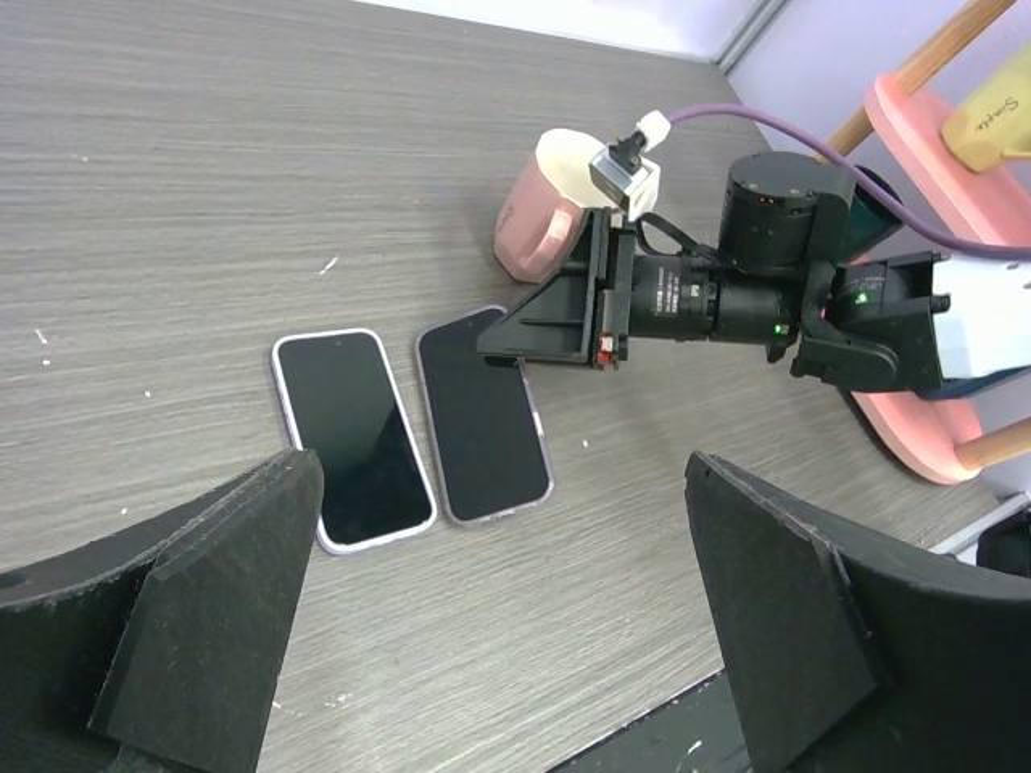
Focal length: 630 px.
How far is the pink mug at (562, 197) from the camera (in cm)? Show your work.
True size ≈ 12.5 cm
Endpoints: (518, 279), (594, 139)
Apparent size = √((594 - 518)² + (279 - 139)²) = 159 px
Depth = focal length × true size / apparent size = 630 × 12.5 / 159 = 49.5 cm
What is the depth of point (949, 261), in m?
0.359
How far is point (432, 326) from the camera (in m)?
0.489
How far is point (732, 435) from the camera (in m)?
0.576
